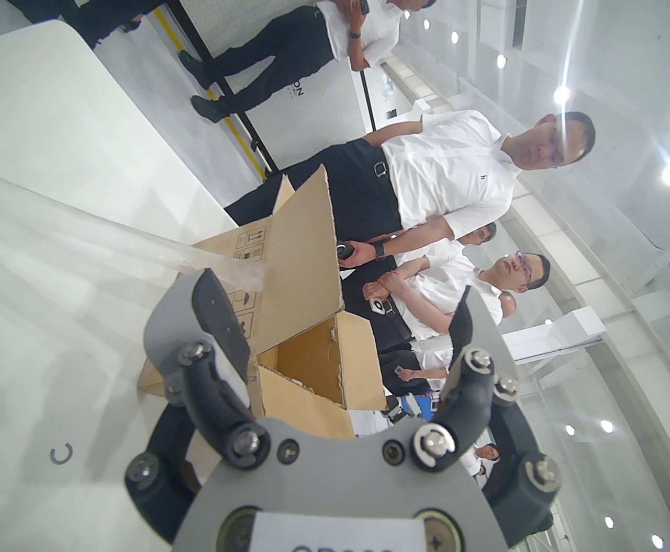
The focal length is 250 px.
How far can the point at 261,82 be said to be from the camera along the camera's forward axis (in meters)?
1.661

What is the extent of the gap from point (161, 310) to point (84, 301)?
275 millimetres

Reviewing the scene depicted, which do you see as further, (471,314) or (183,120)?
(183,120)

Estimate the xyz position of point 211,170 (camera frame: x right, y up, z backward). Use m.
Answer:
(-0.857, 0.714, -1.635)

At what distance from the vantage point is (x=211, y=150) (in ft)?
5.582

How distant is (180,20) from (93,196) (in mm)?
2133

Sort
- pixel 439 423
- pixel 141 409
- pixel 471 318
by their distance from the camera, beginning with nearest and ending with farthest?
1. pixel 439 423
2. pixel 471 318
3. pixel 141 409

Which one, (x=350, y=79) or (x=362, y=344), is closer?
(x=362, y=344)

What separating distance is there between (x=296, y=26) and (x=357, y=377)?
208.1cm

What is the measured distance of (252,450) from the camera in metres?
0.056

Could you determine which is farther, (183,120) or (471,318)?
(183,120)

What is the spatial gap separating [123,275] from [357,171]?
2.804 feet

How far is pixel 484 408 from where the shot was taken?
0.068 meters

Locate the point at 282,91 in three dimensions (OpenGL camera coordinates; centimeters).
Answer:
(-45.3, 147.3, -192.4)

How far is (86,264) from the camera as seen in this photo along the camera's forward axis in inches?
10.47

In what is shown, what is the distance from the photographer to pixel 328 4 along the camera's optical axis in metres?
1.386

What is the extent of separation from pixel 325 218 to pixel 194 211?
0.326 m

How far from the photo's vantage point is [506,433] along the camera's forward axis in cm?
7.2

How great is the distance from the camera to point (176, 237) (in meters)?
0.402

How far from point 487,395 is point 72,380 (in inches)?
13.63

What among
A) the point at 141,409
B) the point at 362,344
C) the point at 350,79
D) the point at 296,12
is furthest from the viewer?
the point at 350,79

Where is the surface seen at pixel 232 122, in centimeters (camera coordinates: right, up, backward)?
(-89.6, 129.5, -203.9)

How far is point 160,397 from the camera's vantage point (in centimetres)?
30.4
